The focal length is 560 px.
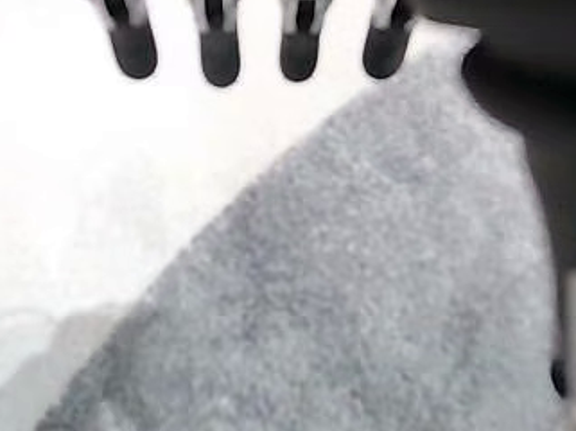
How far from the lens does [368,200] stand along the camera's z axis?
0.700 meters

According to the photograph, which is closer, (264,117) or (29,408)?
(29,408)

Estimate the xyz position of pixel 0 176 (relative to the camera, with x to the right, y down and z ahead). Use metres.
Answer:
(-0.321, -0.043, 0.619)

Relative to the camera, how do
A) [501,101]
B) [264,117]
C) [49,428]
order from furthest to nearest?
[264,117] → [49,428] → [501,101]

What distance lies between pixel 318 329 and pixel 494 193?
298 millimetres

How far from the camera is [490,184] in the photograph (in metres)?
0.743

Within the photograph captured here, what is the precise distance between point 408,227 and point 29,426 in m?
0.465

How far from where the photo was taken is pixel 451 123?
769 millimetres

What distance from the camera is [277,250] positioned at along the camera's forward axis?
0.653 meters

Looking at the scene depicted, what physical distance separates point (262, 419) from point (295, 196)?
0.254 metres

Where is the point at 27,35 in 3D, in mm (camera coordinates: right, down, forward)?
(-325, -225, 691)

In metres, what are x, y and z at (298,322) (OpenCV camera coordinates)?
(0.011, 0.118, 0.627)

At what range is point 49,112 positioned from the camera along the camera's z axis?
0.659m

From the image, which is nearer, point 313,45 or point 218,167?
point 313,45

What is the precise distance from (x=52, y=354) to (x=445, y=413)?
415 millimetres

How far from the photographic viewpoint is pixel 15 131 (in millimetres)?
641

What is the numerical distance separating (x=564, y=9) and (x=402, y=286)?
635 mm

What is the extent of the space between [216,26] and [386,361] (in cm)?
53.8

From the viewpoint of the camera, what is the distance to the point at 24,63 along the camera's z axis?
2.218 ft

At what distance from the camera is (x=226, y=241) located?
0.645m

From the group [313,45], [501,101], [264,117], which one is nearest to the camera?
[501,101]

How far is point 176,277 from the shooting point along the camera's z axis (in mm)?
618
